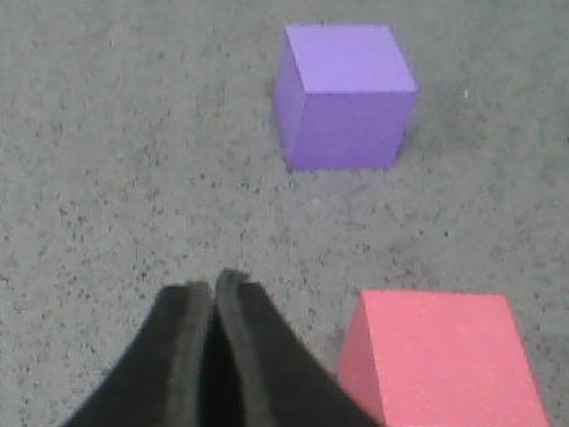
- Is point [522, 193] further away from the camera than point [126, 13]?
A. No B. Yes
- A.
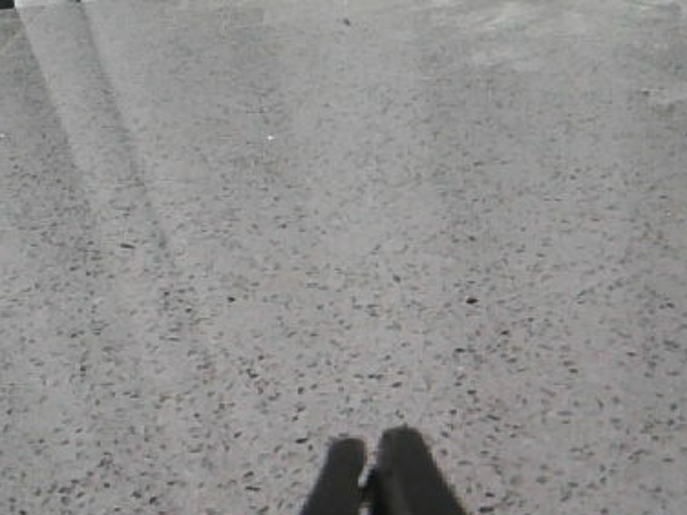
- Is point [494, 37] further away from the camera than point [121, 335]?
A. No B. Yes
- B.
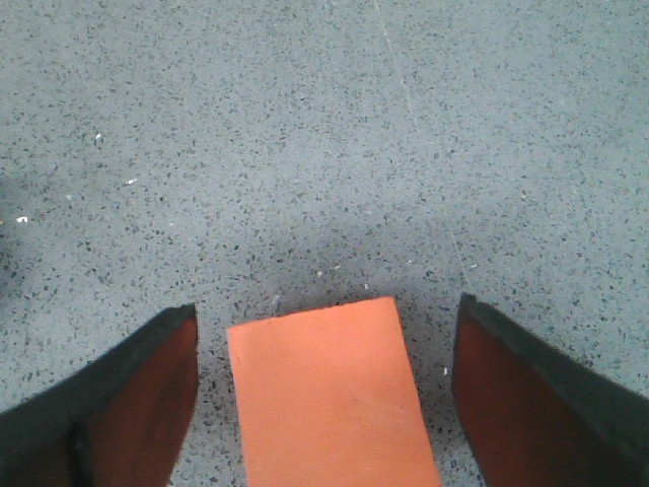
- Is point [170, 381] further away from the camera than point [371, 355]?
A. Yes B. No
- B.
